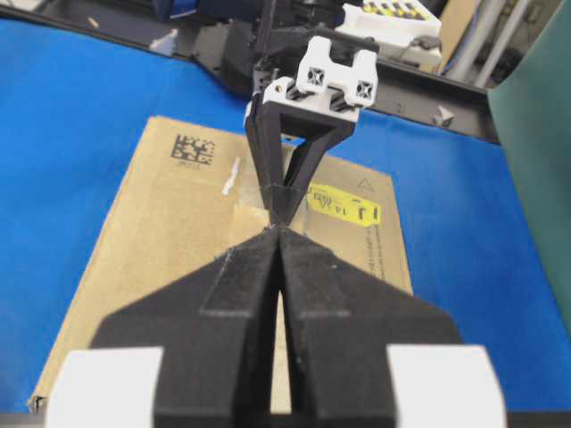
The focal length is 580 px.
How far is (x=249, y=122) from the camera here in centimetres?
40.1

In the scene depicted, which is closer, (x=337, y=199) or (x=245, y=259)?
(x=245, y=259)

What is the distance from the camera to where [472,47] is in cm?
281.2

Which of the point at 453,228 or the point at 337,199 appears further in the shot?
the point at 453,228

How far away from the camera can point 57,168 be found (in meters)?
0.547

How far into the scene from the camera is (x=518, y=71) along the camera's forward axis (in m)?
0.864

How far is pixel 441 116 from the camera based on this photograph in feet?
2.737

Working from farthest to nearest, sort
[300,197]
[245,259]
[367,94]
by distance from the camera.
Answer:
[300,197] > [367,94] > [245,259]

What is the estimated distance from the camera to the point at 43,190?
520mm

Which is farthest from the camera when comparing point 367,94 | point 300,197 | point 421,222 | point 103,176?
point 421,222

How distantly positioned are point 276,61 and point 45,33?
476 mm

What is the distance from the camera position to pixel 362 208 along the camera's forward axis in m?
0.443

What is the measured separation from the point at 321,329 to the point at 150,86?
664 mm

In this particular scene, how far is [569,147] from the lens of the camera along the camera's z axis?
673 millimetres

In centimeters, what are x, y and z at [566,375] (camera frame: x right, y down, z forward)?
(25.8, 13.9, 52.3)

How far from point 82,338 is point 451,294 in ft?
1.249

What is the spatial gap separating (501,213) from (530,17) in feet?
9.949

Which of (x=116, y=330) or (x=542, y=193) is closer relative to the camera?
(x=116, y=330)

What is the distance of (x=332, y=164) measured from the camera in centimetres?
47.3

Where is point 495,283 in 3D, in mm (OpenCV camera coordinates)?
(219, 63, 594)

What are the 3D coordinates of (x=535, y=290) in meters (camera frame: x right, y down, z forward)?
(0.264, 0.071, 0.602)

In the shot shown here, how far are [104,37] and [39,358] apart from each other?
0.489m

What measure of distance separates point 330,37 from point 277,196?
0.104 meters
